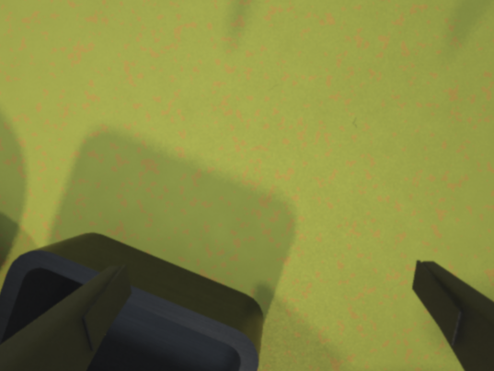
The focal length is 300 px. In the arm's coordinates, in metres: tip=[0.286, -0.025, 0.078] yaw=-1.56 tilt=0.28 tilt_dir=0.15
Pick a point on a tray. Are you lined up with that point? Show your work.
Tray: at (138, 338)
Where the gripper would land: (275, 234)
Offset right in the image ≈ -0.080 m
Offset up in the image ≈ -0.059 m
Image right, in the arm's axes = (cos(yaw), sin(yaw)) = (cos(-1.56), sin(-1.56)) = (0.011, -1.000)
Image up, in the arm's axes = (-sin(yaw), cos(yaw)) = (1.000, 0.011)
Move = offset right × image right + offset up × image up = -0.080 × (0.011, -1.000) + (-0.059) × (1.000, 0.011) = (-0.060, 0.079) m
Goal = tip + move = (0.286, -0.025) + (-0.060, 0.079) = (0.226, 0.054) m
Length of the move = √((-0.060)² + 0.079²) = 0.099 m
Lined up (within 0.02 m)? 0.099 ≥ 0.02, so no
